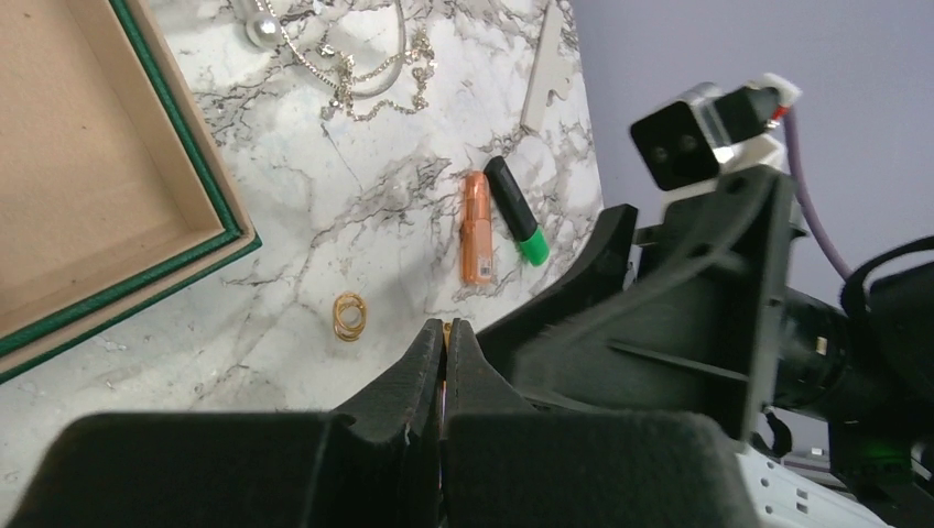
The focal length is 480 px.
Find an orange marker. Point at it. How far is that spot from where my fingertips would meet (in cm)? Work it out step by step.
Where the fingertips would meet: at (448, 330), depth ≈ 14.9 cm
Orange marker: at (475, 228), depth ≈ 35.4 cm
Ahead = object depth − fingertip depth = 35.4 − 14.9 = 20.5 cm
Right of the fingertips ≈ 1.0 cm
Down from the fingertips ≈ -5.0 cm
Total distance = √(ahead² + right² + down²) = √(20.5² + 1.0² + (-5.0)²) = 21.1 cm
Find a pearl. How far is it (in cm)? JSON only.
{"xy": [263, 30], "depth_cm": 22.2}
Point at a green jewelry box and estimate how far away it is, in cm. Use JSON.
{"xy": [125, 220], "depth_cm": 14.5}
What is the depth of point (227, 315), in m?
0.212
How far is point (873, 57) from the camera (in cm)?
45.1
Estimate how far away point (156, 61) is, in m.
0.135
